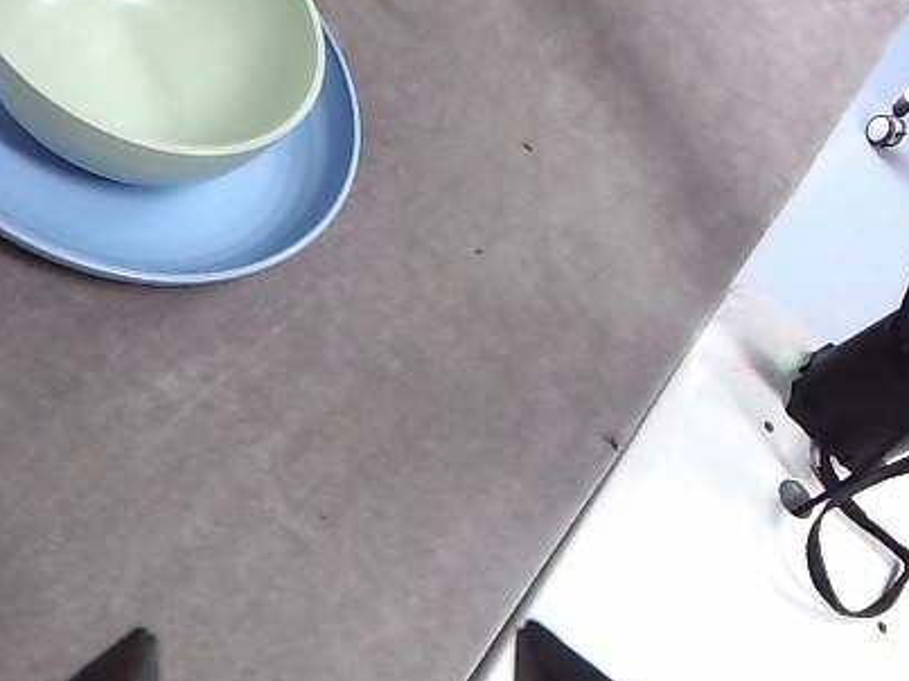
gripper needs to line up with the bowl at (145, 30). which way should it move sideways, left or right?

left

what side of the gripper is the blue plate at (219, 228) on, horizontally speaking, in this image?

left

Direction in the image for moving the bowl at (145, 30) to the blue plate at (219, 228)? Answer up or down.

down

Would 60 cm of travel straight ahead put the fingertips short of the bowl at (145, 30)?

no

